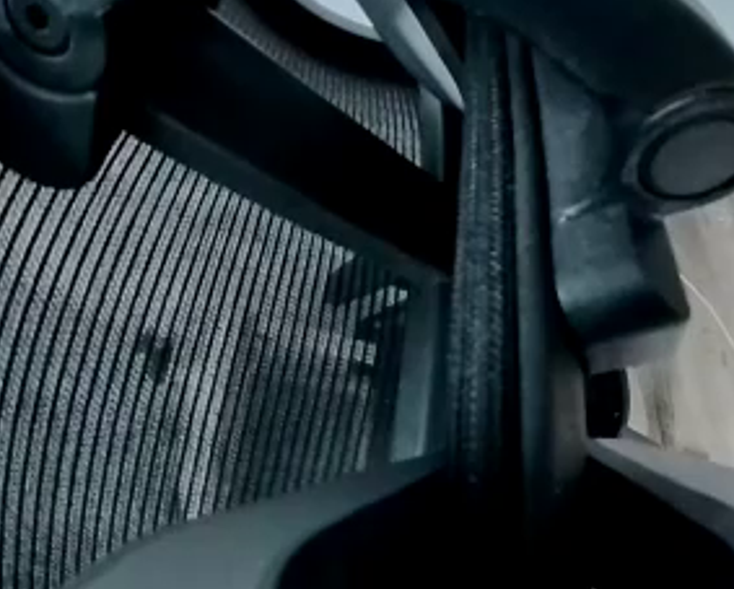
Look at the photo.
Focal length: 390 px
- Is it the case that pixel 660,374 is closer to the camera than pixel 711,413?
A: No
B: Yes
- A
- What depth does the camera see pixel 670,439 at?
A: 1.33 m
B: 2.32 m
C: 0.76 m
D: 4.05 m
- C
- please estimate depth for pixel 696,338
A: 0.76 m
B: 0.43 m
C: 1.34 m
D: 0.24 m
- A
- Is the distance from the camera to pixel 714,377 greater than the distance to pixel 455,50?
A: No
B: Yes
- B
- depth from camera for pixel 701,408
A: 0.71 m
B: 0.38 m
C: 0.21 m
D: 1.30 m
- A
- how far away is pixel 660,374 from pixel 714,377
A: 0.25 m
B: 0.15 m
C: 0.09 m
D: 0.42 m
- B
